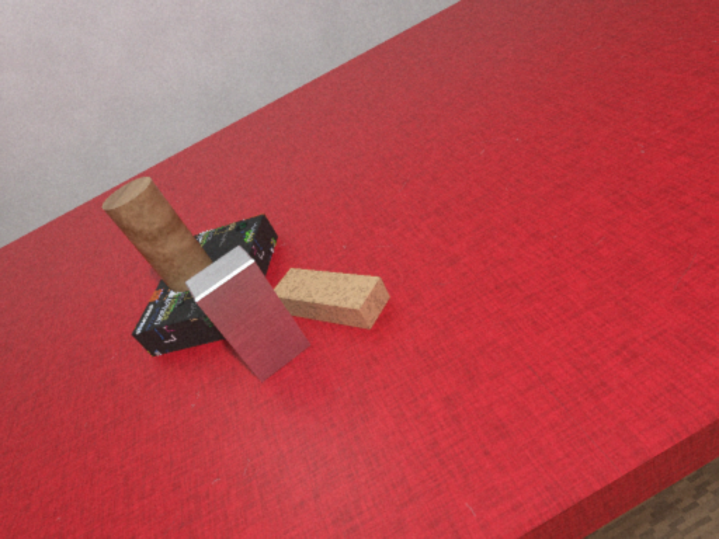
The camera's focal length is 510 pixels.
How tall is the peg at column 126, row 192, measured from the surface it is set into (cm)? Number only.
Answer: 6.5
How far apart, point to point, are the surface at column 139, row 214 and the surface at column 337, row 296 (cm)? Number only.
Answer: 12.1
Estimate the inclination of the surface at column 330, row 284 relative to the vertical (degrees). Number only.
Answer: 90
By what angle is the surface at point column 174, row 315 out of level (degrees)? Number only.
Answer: 1
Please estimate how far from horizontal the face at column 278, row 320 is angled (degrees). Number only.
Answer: 90
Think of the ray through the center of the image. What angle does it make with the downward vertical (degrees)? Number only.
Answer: 54
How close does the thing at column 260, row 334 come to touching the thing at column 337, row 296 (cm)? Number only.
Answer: 0.7
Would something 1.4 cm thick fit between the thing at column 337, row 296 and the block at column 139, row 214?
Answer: Yep.
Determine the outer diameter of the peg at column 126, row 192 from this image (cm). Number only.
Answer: 3.1
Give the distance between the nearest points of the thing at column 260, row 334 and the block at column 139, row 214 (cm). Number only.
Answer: 2.3
